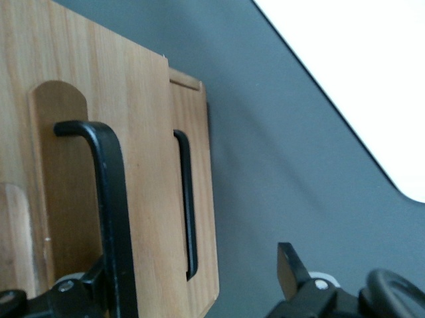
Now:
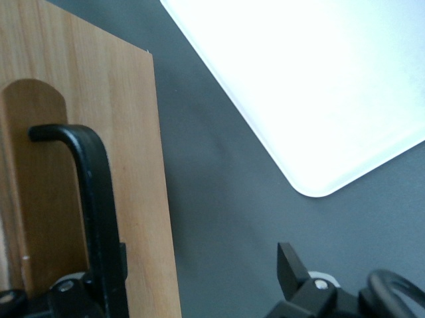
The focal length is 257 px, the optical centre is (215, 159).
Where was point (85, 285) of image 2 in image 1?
on the gripper
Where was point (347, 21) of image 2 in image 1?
out of view
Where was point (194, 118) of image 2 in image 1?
[280, 114]
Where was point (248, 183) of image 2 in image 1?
[342, 185]
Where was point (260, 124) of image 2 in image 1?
[360, 120]
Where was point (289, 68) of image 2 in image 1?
[400, 58]
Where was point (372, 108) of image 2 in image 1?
out of view
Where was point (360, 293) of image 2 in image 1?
on the gripper
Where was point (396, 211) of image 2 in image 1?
out of view
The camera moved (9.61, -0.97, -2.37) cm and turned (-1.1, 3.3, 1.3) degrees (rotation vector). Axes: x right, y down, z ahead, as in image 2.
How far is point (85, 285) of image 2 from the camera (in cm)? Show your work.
Match in image 1: it moves with the camera, so can't triangulate
Estimated depth ≈ 10.7 cm
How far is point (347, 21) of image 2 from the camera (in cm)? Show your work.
Match in image 1: out of view, so can't triangulate
Estimated depth ≈ 29.0 cm
